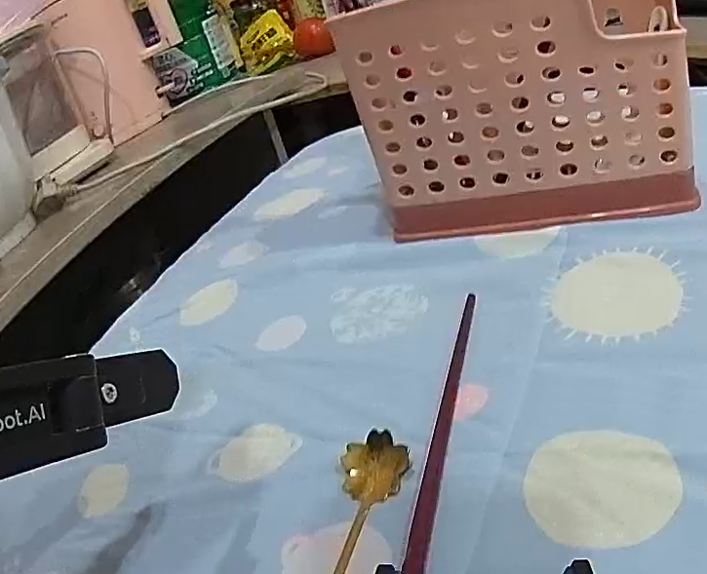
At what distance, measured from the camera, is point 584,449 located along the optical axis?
19.4 cm

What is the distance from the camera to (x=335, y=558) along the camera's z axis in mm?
194

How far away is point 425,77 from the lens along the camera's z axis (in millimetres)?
313

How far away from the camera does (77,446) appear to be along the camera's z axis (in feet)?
0.365

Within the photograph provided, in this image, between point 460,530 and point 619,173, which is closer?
point 460,530

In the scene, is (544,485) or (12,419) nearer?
(12,419)

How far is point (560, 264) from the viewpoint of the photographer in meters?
0.294

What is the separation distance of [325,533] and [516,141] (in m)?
0.224

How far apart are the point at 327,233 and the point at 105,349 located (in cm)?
17.7

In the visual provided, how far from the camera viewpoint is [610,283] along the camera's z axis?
0.878 feet

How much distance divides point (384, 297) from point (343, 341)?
37 millimetres

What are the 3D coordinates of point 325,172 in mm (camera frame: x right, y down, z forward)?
(-28, -106, 555)

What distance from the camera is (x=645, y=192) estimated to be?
0.311 metres

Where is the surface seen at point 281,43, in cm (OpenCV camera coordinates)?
(-14.8, -45.3, 105.2)

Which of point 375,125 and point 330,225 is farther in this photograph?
point 330,225

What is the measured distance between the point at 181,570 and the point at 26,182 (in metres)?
0.474

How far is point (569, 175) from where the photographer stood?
31.8 cm
